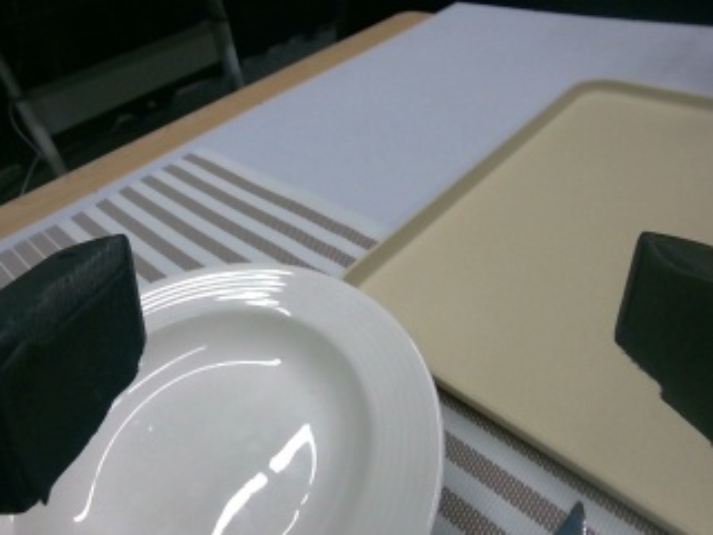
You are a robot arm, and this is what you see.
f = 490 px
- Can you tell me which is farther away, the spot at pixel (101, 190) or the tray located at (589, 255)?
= spot at pixel (101, 190)
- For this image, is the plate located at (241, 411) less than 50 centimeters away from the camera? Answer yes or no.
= Yes.
